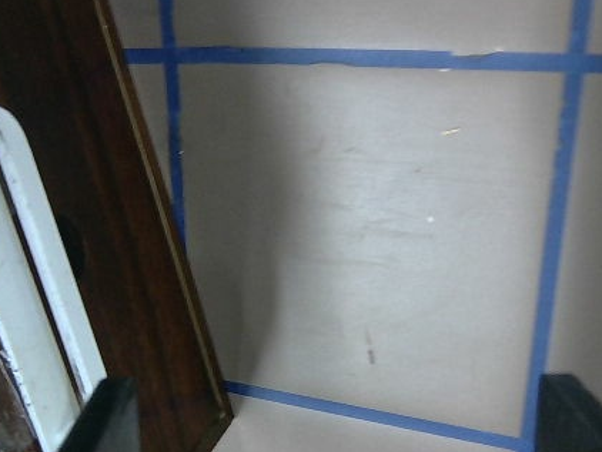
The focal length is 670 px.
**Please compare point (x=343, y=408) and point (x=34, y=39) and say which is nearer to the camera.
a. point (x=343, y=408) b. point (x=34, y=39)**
b

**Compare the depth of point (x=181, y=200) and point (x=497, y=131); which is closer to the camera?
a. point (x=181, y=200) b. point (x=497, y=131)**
b

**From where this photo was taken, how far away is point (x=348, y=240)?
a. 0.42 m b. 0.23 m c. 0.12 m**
a

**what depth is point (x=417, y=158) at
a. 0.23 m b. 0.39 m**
b

